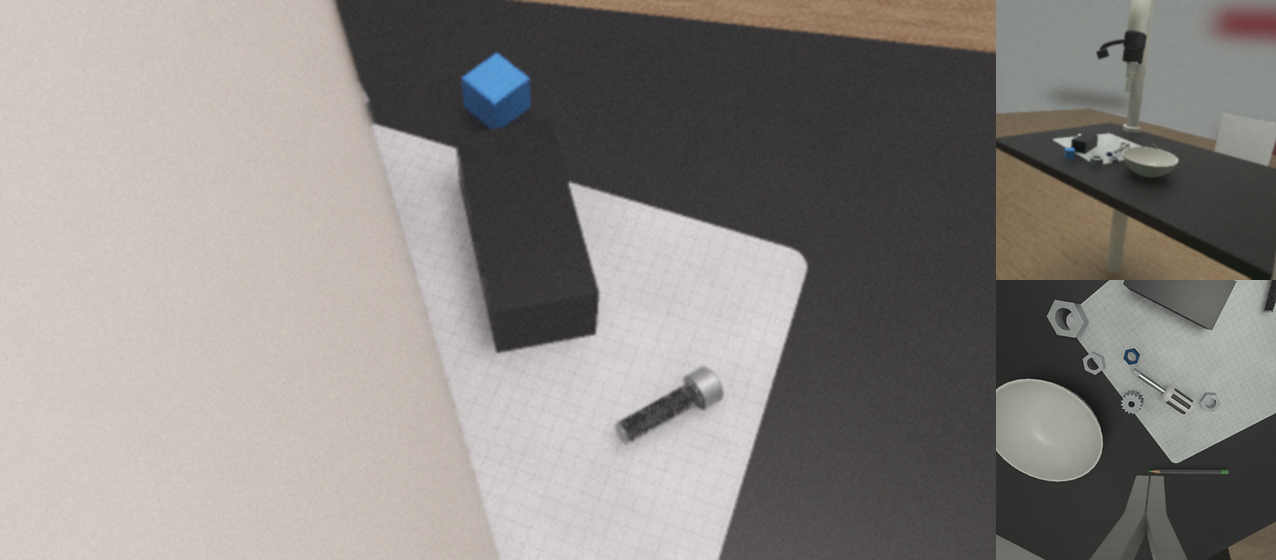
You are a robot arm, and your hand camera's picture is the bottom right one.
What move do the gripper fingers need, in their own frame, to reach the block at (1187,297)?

Right 1.1 inches, then up 4.1 inches, then forward 6.8 inches.

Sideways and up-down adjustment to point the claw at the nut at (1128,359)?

Left 1.8 inches, then up 1.3 inches.

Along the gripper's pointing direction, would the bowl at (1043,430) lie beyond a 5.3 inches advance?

Yes.

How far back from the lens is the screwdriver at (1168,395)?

11.4 inches.

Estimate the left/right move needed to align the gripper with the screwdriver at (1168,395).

Right 0.4 inches.

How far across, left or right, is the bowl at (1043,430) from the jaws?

Left 7.7 inches.

